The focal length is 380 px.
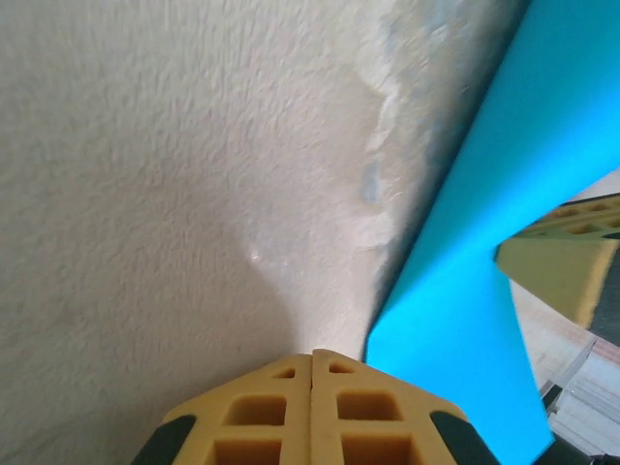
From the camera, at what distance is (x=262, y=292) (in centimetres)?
8.0

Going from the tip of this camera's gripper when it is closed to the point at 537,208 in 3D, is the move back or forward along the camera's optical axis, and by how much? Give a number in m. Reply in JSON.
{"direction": "forward", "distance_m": 0.018}

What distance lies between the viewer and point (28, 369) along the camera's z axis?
0.055 m

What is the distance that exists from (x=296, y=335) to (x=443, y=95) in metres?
0.070

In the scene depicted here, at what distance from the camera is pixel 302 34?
0.062 m

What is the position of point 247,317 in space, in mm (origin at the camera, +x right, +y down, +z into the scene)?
(-12, 18, 80)

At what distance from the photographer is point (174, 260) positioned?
0.063 m

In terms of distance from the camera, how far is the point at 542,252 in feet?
0.478

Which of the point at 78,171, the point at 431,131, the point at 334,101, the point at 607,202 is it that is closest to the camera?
the point at 78,171

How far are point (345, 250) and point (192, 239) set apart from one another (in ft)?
0.133

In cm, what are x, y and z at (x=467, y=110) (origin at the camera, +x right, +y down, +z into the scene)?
(4.5, -3.3, 10.4)

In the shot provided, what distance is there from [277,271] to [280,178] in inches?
0.81

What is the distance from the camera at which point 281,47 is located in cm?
6.1

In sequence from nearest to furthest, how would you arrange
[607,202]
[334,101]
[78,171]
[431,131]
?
[78,171] → [334,101] → [431,131] → [607,202]

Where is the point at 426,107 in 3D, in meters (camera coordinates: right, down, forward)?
(0.029, -0.030, 0.091)

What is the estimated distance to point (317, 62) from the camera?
2.61 inches

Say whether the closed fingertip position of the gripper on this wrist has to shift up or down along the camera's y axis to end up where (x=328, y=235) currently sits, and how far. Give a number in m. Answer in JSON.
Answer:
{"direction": "up", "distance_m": 0.033}

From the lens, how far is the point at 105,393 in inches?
2.54

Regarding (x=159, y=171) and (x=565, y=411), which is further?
(x=565, y=411)

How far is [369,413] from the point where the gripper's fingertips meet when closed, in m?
0.024

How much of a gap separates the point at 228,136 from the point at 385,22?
3.9cm

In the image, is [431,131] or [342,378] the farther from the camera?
[431,131]

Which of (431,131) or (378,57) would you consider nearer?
(378,57)

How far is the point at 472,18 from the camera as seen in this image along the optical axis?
0.294ft

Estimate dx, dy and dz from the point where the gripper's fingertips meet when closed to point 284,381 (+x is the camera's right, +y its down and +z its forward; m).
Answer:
(-0.005, -0.004, -0.018)

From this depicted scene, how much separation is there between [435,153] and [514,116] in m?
0.021

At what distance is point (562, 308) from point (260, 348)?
4.81 inches
